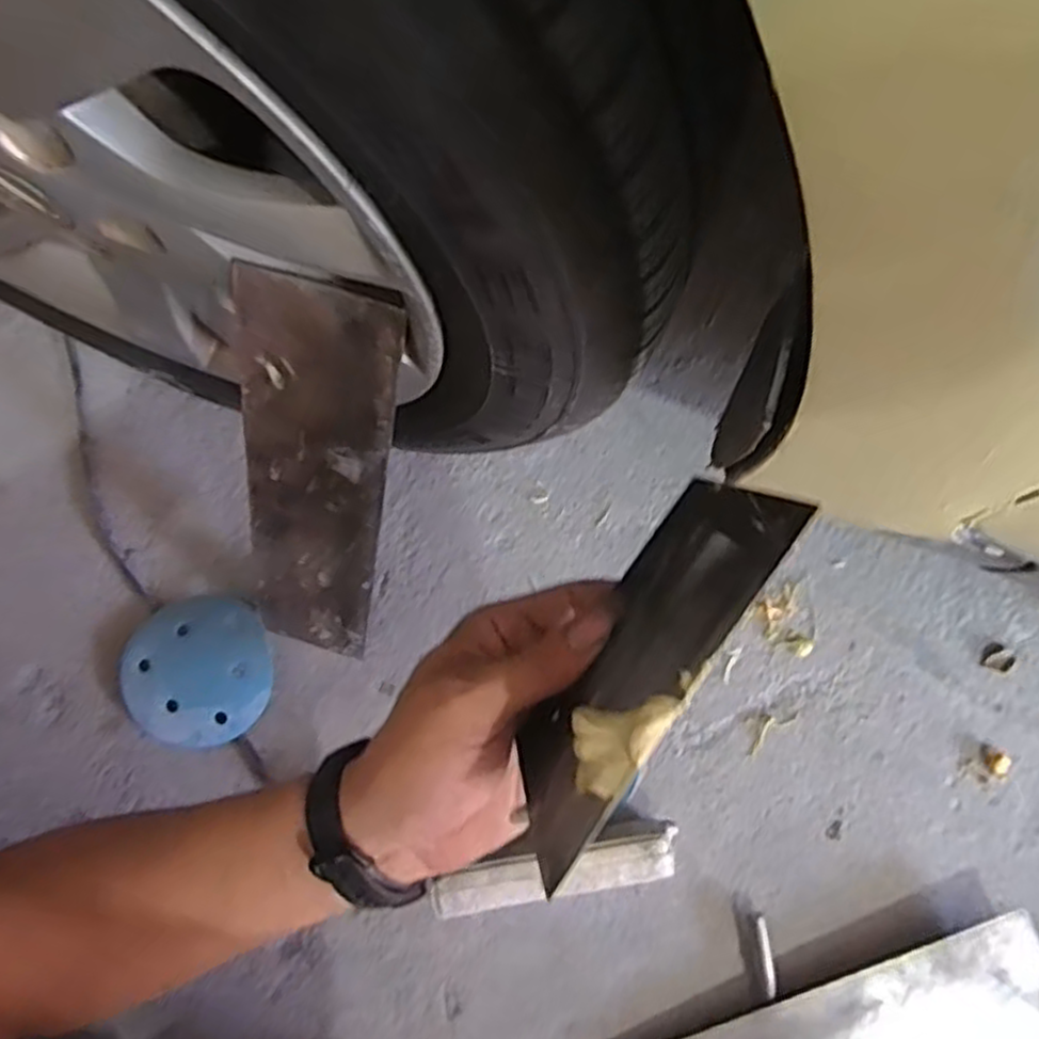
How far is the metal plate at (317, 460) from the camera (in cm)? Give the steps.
Edge pixels: (317, 279), (317, 646)
Actual size ≈ 22.9 cm
Apparent size = 646 - 279 = 367 px
Focal length ≈ 810 px
Distance from the camera = focal length * actual size / apparent size = 810 * 22.9 / 367 = 50.5 cm
